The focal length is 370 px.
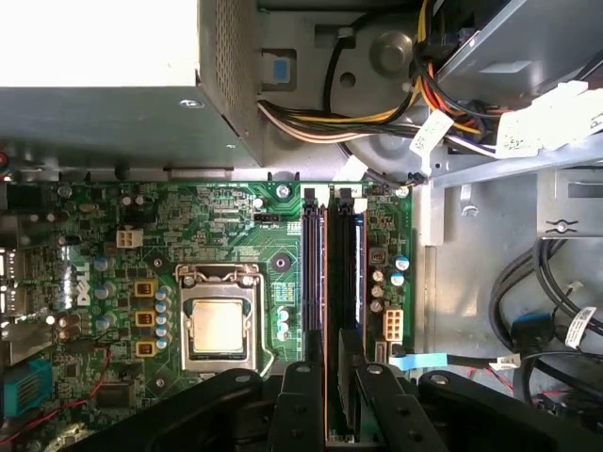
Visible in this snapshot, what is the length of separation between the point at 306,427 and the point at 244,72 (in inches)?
5.35

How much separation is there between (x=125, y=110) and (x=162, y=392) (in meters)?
0.19

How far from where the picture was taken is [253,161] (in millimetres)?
206

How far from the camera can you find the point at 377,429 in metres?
0.08

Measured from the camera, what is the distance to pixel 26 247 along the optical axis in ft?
0.71

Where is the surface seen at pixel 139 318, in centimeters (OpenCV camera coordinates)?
(-9.8, 5.3, 22.3)

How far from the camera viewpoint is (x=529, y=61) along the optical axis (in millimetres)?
162

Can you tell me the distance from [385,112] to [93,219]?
7.43 inches

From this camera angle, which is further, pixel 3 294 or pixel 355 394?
pixel 3 294

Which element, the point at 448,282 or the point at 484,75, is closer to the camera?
the point at 484,75

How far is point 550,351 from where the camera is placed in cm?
20.8

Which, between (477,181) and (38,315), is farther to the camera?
(38,315)

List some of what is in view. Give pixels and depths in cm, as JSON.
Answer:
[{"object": "processor socket", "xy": [219, 325], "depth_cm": 22.4}, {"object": "motherboard", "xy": [236, 217], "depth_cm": 22.6}]

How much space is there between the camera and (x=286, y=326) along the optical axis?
222mm

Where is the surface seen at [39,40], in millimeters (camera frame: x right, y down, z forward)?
(-59, -42, 82)

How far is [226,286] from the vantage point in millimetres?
223

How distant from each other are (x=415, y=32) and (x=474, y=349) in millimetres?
211

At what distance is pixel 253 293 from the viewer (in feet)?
0.73
